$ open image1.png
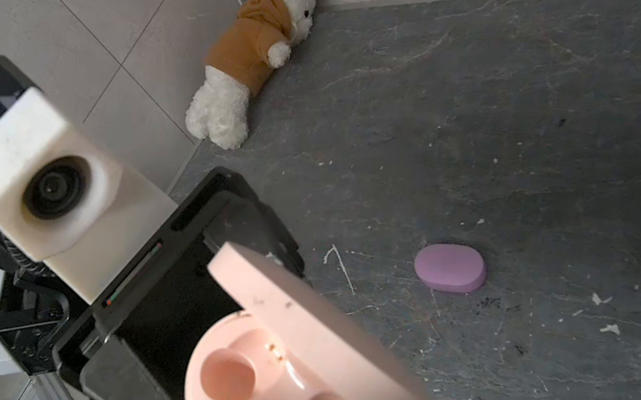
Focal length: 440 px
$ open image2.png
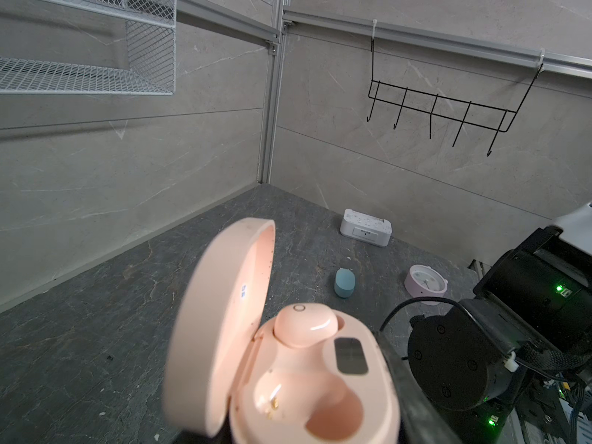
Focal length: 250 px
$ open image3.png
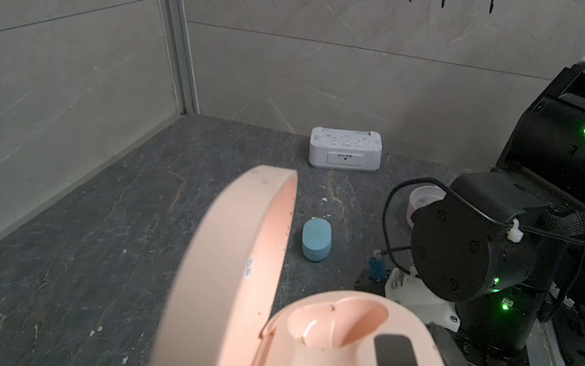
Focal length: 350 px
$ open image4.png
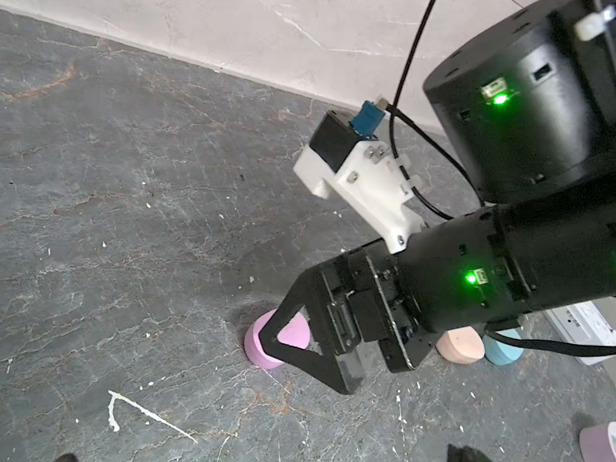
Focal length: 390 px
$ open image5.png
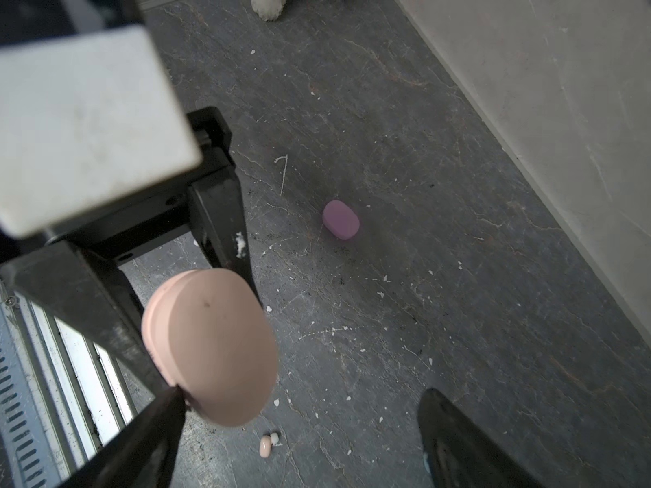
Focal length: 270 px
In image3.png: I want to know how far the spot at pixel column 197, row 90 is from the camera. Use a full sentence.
The spot at pixel column 197, row 90 appears at a camera distance of 88.8 centimeters.
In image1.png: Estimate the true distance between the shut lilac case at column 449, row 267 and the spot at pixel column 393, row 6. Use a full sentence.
As the crow flies, the shut lilac case at column 449, row 267 to the spot at pixel column 393, row 6 is 43.1 centimeters.
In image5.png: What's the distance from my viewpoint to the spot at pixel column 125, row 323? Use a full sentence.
The depth at the spot at pixel column 125, row 323 is 10.0 centimeters.
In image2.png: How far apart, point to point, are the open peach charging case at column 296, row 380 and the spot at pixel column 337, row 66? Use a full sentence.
The open peach charging case at column 296, row 380 and the spot at pixel column 337, row 66 are 78.2 centimeters apart.
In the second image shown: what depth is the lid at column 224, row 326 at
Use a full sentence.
The estimated depth of the lid at column 224, row 326 from the camera is 5.8 centimeters.
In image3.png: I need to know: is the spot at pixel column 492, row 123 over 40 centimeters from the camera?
yes
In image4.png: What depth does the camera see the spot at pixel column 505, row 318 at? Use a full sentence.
The spot at pixel column 505, row 318 is at a depth of 19.9 centimeters.
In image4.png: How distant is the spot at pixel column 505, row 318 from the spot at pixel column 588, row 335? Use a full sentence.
Going straight from the spot at pixel column 588, row 335 to the spot at pixel column 505, row 318 covers 55.4 centimeters.
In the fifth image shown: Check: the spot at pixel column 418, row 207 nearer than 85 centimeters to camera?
yes
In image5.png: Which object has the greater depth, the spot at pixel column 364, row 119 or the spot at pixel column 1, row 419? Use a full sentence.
Comparing how far the spot at pixel column 364, row 119 and the spot at pixel column 1, row 419 are from the camera, the farther is the spot at pixel column 364, row 119.
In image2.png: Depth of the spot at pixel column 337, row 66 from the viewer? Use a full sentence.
Seen from the camera, the spot at pixel column 337, row 66 lies at a depth of 68.9 centimeters.
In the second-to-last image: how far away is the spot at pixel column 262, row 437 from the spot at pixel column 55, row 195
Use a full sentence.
The vector from the spot at pixel column 55, row 195 to the spot at pixel column 262, row 437 has a length of 24.2 centimeters.
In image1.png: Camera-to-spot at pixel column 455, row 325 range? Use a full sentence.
From the lens, the spot at pixel column 455, row 325 is about 46.5 centimeters away.
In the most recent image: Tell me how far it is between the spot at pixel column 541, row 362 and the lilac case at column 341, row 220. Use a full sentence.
From the spot at pixel column 541, row 362 to the lilac case at column 341, row 220 it is 37.1 centimeters.
